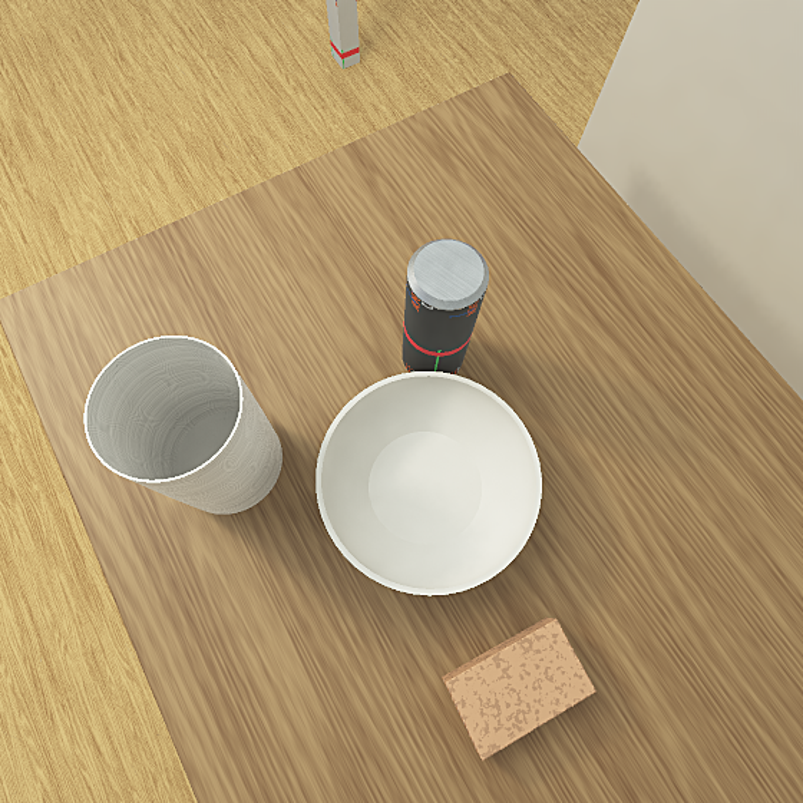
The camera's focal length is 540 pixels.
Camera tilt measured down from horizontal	70°
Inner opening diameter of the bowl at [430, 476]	15.4 cm
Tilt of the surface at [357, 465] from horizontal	37°
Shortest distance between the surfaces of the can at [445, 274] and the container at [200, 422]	11.9 cm
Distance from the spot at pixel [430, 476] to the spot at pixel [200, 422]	19.4 cm
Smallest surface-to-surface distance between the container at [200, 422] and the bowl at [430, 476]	3.4 cm
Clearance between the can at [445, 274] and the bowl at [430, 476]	0.8 cm
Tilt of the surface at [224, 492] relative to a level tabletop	89°
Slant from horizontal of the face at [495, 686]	0°
